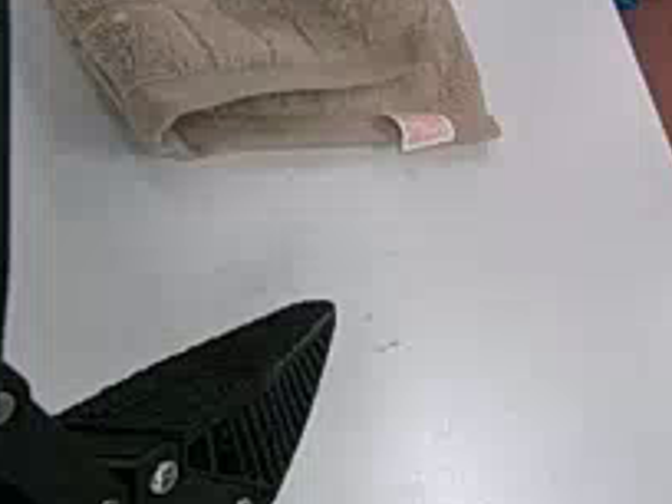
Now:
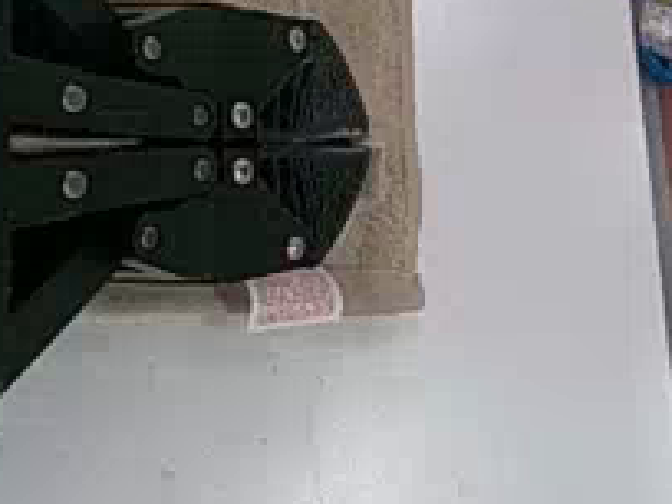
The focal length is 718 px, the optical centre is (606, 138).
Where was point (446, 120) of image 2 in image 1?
[476, 27]
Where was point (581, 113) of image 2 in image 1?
[568, 9]
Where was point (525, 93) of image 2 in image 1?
[524, 0]
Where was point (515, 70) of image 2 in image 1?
out of view
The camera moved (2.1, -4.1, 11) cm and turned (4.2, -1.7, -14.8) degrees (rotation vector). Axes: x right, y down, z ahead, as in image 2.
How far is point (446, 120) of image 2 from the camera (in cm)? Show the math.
Match in image 1: (476, 27)
Lens distortion: small
Without the rotation = (476, 27) rotated by (-4.2, 1.7, 14.8) degrees = (524, 54)
Shift in x = 524 - 446 = 78 px
Pixels from centre = 524 - 606 = -82 px
Depth = (focal length · move right - pixels from centre · move ahead) / shift = (718 · 2.1 - (-82) · 11) / 78 = (1507.8 - (-902)) / 78 = 2409.8 / 78 = 30.9 cm
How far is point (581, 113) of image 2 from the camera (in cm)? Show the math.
Match in image 1: (568, 9)
Lens distortion: small
Without the rotation = (568, 9) rotated by (-4.2, 1.7, 14.8) degrees = (617, 60)
Shift in y = 60 - 113 = -53 px
Pixels from centre = 60 - 138 = -78 px
Depth = (focal length · move down - pixels from centre · move ahead) / shift = (718 · (-4.1) - (-78) · 11) / (-53) = (-2943.8 - (-858)) / (-53) = -2085.8 / (-53) = 39.4 cm
